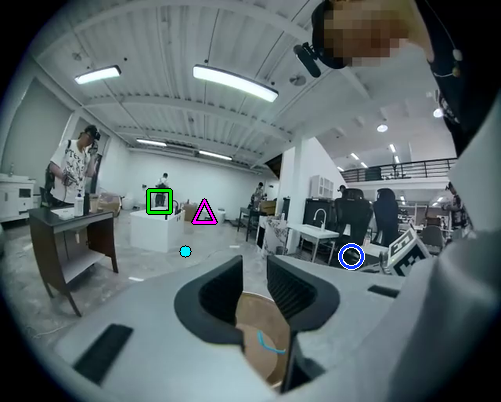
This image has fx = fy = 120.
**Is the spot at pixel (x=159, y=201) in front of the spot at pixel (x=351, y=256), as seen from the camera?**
no

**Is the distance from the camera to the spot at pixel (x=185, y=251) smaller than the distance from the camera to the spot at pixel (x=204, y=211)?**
yes

